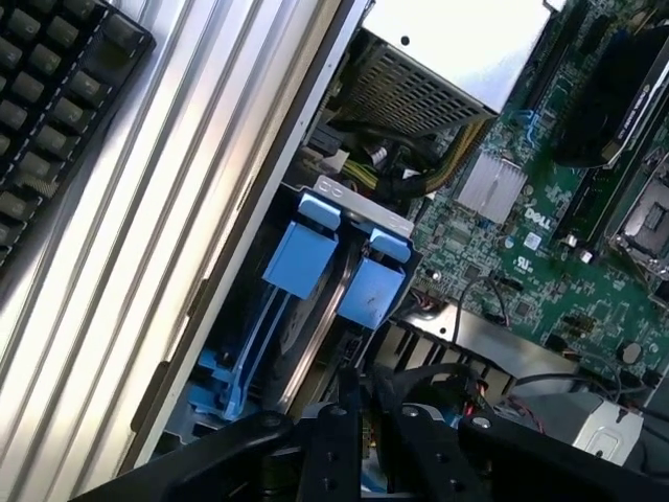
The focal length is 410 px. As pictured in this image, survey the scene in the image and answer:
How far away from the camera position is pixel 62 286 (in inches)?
11.92

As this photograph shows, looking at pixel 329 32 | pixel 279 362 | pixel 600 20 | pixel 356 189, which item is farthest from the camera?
pixel 600 20

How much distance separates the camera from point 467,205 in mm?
310

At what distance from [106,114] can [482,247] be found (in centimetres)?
28.9

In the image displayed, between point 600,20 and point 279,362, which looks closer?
point 279,362

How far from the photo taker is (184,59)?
0.939 ft

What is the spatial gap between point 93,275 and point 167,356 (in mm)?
83

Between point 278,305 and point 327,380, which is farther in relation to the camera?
point 278,305

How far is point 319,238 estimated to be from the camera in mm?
163

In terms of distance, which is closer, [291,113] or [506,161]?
[291,113]

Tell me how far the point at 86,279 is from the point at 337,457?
0.29 m

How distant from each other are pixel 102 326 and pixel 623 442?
0.39m

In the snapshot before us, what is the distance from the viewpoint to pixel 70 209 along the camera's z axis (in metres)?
0.29

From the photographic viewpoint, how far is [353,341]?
178 millimetres

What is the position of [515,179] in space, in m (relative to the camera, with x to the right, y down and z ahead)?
(0.140, -0.059, 0.315)

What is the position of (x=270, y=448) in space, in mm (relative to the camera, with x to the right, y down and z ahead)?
(-15, 45, 95)

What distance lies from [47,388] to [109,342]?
6.0 centimetres

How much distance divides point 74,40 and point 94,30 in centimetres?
1.3

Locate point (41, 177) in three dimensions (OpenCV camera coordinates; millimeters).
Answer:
(-183, -49, 254)

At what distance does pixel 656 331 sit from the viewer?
0.38 meters

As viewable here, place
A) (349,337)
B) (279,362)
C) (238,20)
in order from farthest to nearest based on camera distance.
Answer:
(238,20) > (279,362) > (349,337)

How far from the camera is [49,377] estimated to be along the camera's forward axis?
31.6 centimetres

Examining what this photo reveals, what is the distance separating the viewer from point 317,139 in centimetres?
17.1
